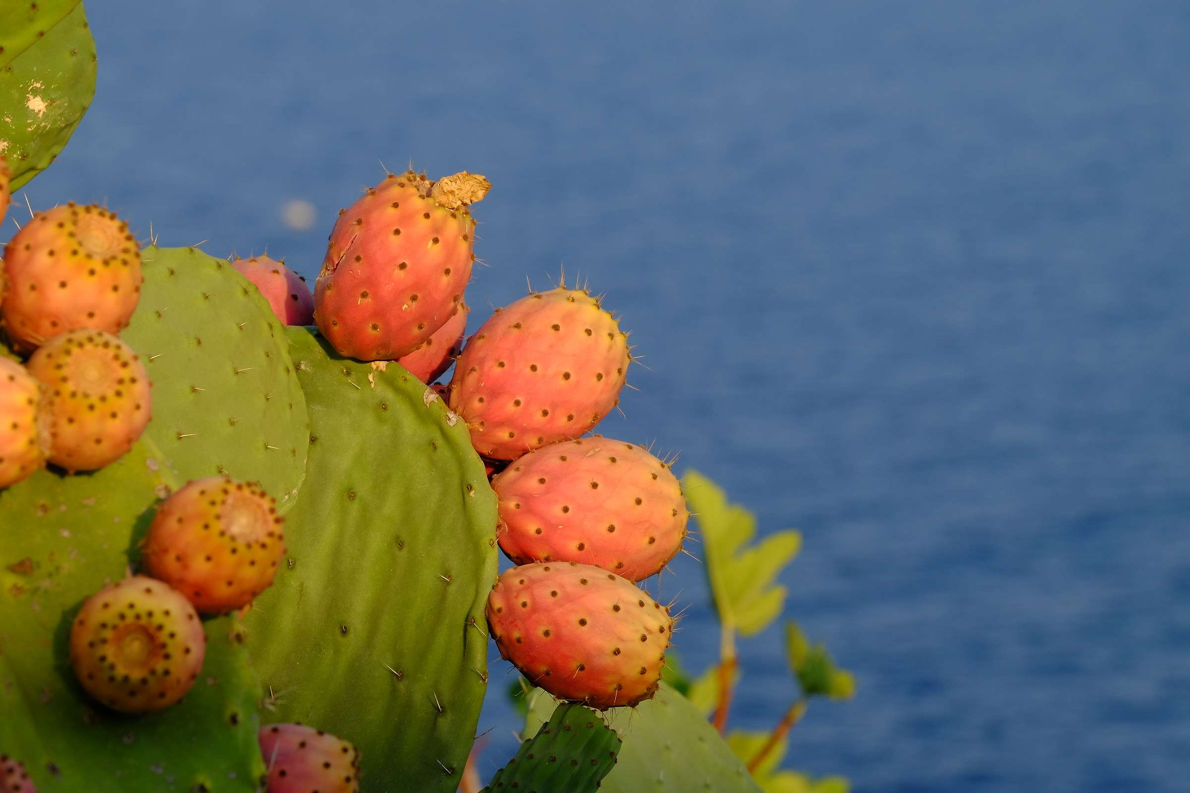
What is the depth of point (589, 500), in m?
2.223
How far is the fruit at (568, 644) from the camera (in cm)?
225.0
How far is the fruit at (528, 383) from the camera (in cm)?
225.0
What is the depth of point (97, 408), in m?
2.125
